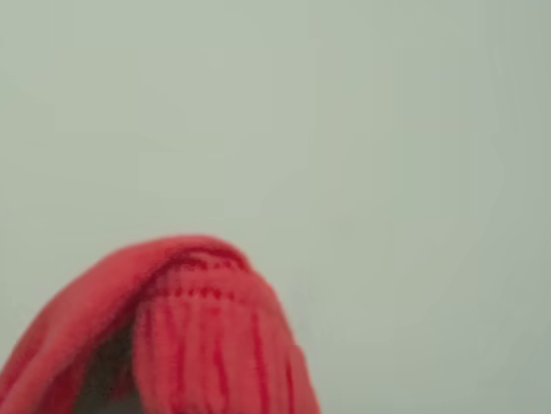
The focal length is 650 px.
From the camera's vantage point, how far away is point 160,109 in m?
0.57

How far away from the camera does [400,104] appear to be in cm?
58.2

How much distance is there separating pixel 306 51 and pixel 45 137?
0.775 feet

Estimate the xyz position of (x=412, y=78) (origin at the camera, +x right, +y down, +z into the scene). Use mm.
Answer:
(108, -102, 577)

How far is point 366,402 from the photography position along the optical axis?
0.66 metres

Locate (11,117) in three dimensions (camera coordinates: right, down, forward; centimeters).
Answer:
(-23.4, -8.2, 56.5)

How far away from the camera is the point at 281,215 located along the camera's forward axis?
1.988 feet

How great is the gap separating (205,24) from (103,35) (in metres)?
0.09

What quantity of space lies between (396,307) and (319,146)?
0.17 metres

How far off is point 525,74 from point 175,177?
0.29 metres

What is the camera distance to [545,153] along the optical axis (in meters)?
0.59

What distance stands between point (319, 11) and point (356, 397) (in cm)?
35.8

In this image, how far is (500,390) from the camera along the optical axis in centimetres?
65.6

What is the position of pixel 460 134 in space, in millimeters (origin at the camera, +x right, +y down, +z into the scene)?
(148, -58, 590)

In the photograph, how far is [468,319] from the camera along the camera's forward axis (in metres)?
0.64

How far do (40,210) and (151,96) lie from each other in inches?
5.85

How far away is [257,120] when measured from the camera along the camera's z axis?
58.2cm

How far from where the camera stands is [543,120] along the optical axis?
1.928 ft
